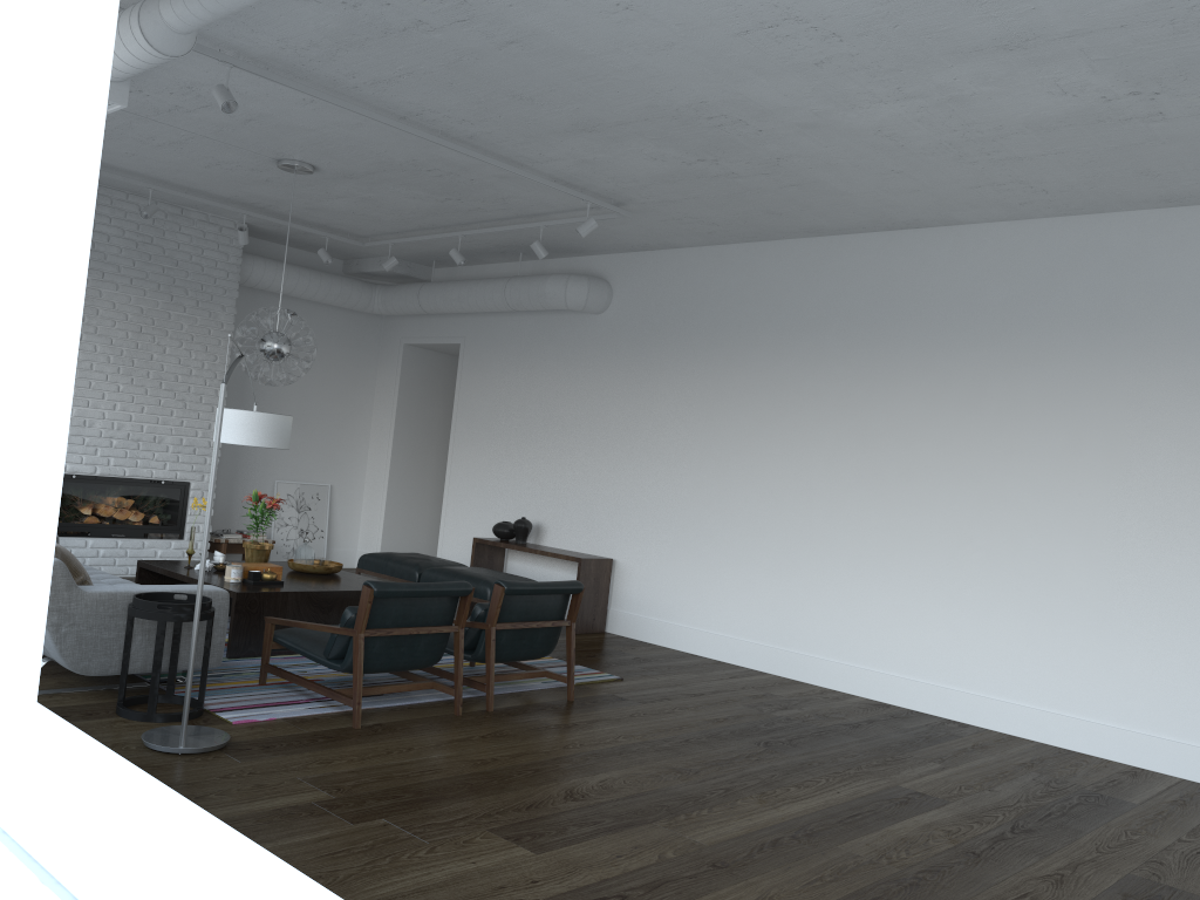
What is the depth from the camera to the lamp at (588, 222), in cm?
703.6
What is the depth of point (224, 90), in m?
5.079
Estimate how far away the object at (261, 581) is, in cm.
655.9
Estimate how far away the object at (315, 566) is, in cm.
738.9
